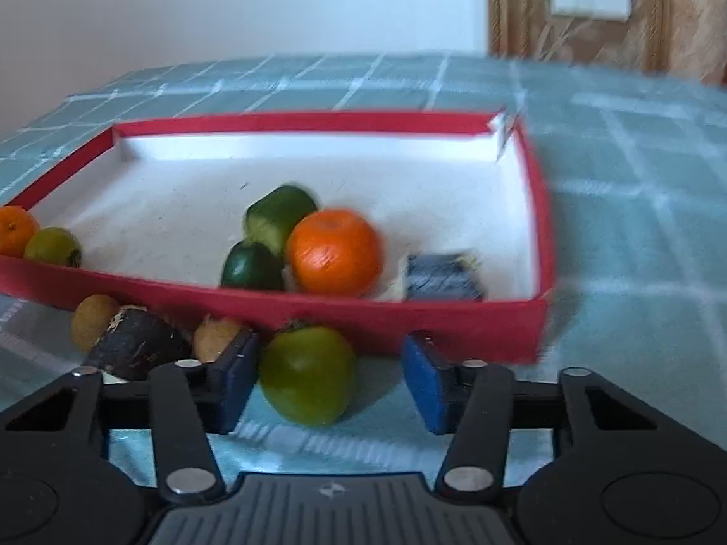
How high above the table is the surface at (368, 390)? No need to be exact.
0.00 m
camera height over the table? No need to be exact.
0.14 m
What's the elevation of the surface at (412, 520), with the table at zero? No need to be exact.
0.08 m
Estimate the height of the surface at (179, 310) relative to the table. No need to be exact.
0.02 m
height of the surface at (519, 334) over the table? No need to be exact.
0.02 m
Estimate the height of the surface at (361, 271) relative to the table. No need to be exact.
0.02 m
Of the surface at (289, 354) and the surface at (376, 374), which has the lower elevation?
The surface at (376, 374)
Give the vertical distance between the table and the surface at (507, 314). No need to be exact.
0.03 m
